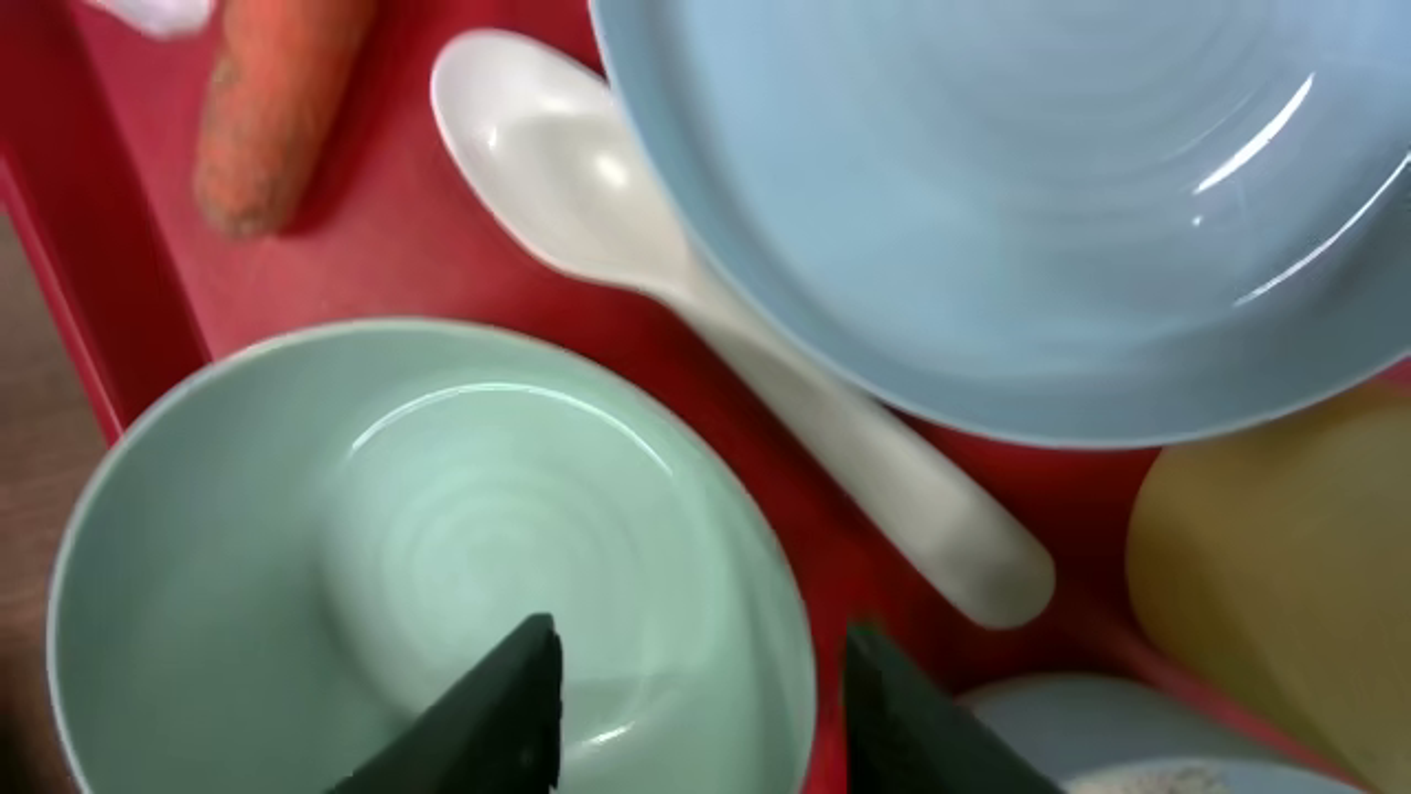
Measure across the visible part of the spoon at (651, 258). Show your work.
Actual size ~ 15.7 cm
Edges: (448, 44), (1000, 627)
Size in pixels = sqrt((1000 - 448)**2 + (627 - 44)**2) = 803 px
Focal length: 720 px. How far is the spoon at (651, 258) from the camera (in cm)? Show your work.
Distance from the camera = focal length * actual size / size in pixels = 720 * 15.7 / 803 = 14.1 cm
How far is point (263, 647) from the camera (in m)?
0.132
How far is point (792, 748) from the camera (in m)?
0.113
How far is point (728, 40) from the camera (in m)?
0.133
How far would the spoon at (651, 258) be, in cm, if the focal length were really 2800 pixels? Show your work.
Distance from the camera = focal length * actual size / size in pixels = 2800 * 15.7 / 803 = 54.7 cm
